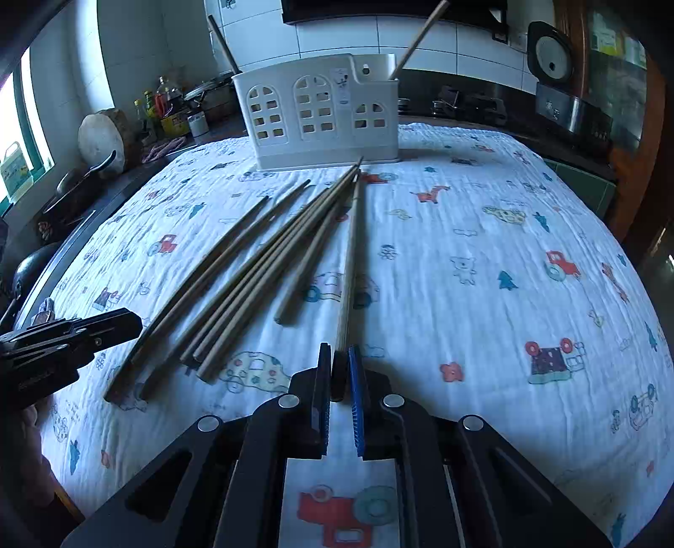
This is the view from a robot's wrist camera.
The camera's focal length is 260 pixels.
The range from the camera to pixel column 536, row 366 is 4.4 in.
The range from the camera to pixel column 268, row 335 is 5.8 in.
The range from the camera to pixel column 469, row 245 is 7.1 in.
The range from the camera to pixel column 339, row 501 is 3.3 in.
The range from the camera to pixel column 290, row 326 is 5.9 in.
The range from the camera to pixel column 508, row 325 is 5.2 in.
